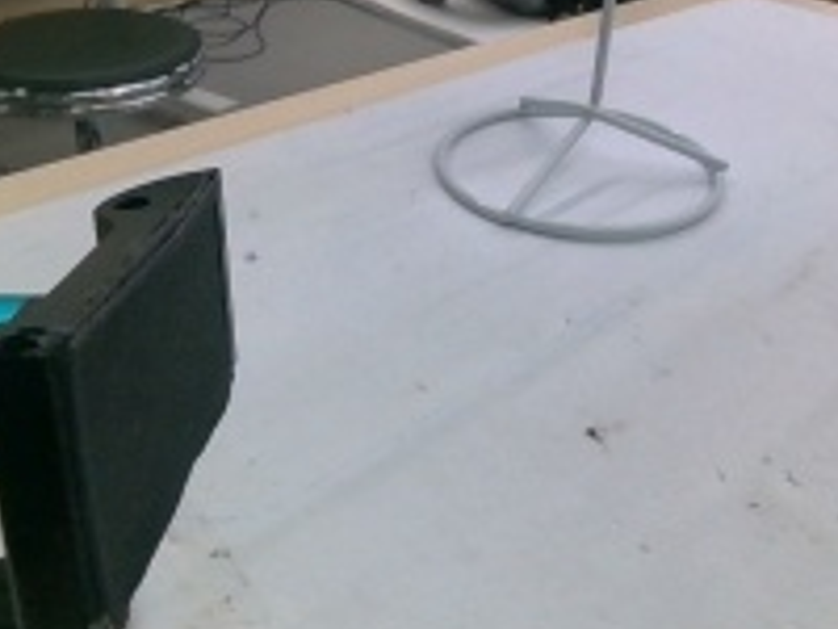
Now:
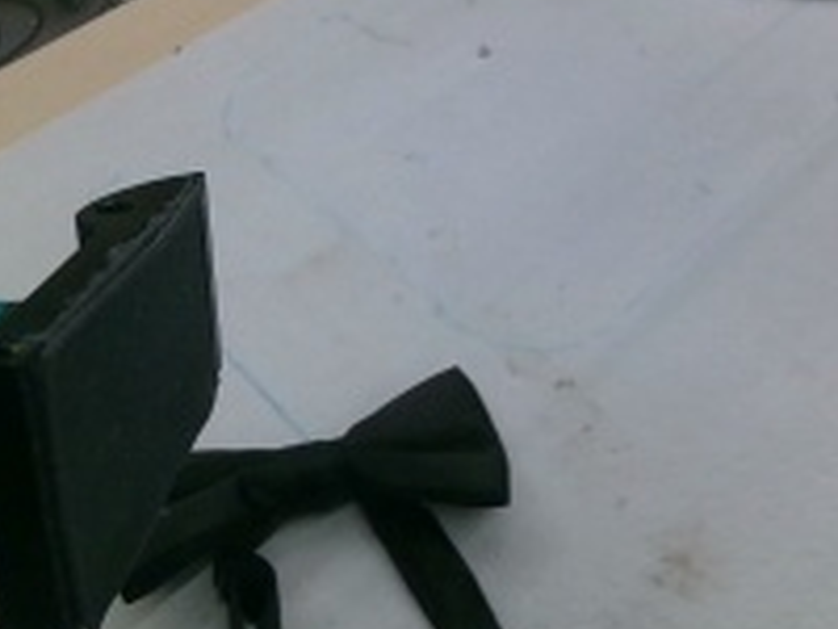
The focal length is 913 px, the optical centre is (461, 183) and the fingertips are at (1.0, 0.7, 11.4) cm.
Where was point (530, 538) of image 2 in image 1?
out of view
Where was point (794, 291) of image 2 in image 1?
[482, 483]
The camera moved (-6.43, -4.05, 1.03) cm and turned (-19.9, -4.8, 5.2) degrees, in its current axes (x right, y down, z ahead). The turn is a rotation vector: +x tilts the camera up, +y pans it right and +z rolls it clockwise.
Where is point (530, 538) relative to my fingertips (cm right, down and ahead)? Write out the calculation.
In image 1: out of view, so can't triangulate
Depth ~ 22.1 cm
Right of the camera = (x - centre x) * depth / focal length = (530 - 461) * 22.1 / 913 = 1.7 cm
Down from the camera = (y - centre y) * depth / focal length = (538 - 183) * 22.1 / 913 = 8.6 cm
From the fingertips = (right, down, depth) - fingertips = (1.7, 8.6, 22.1) - (1.0, 0.7, 11.4) = (0.7, 7.9, 10.7) cm
Between the fingers? no
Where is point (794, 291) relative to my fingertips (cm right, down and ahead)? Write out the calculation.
In image 1: (482, 483)
Lens distortion: small
With the camera's turn undone = (482, 483) rotated by (19.9, 4.8, -5.2) degrees = (568, 150)
Disparity in x = 568 - 794 = -226 px
Pixels from centre = 568 - 461 = 107 px
Depth = (focal length * move right - pixels from centre * move ahead) / disparity = (913 * (-6.43) - 107 * 1.03) / (-226) = (-5870.59 - 110.21) / (-226) = -5980.8 / (-226) = 26.5 cm
Right of the camera = (x - centre x) * depth / focal length = (794 - 461) * 26.5 / 913 = 9.7 cm
Down from the camera = (y - centre y) * depth / focal length = (291 - 183) * 26.5 / 913 = 3.1 cm
From the fingertips = (right, down, depth) - fingertips = (9.7, 3.1, 26.5) - (1.0, 0.7, 11.4) = (8.7, 2.4, 15.1) cm
Between the fingers? no
